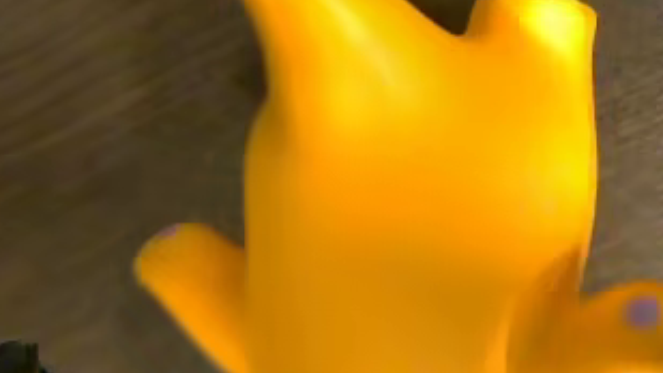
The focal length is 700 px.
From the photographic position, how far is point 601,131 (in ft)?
0.504

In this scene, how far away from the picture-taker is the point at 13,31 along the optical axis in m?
0.200

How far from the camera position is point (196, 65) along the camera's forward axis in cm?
18.3

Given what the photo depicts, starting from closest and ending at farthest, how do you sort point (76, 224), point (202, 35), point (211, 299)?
1. point (211, 299)
2. point (202, 35)
3. point (76, 224)

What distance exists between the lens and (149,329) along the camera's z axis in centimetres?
20.0

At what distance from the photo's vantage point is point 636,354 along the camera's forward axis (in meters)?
0.102

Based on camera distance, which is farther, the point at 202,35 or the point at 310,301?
the point at 202,35

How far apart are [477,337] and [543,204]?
0.076 ft

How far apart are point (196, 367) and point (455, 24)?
0.115m

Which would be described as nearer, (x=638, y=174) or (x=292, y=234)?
(x=292, y=234)

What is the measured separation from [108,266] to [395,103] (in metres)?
0.123

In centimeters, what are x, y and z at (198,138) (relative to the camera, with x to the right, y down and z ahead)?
(-3.5, -1.3, 18.6)

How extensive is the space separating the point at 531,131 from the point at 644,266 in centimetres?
6.7

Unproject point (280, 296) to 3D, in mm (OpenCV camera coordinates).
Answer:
(-9, 19, 124)

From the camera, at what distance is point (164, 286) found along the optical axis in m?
0.147

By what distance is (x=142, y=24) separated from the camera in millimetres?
187

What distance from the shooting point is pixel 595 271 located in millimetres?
159

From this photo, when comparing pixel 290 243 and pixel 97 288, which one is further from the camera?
pixel 97 288

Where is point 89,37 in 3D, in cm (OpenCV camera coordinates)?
(-6.6, -4.1, 19.3)

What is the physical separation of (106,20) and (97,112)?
2.5 centimetres

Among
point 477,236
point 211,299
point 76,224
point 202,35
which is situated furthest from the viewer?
point 76,224

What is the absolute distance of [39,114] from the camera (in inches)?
7.93
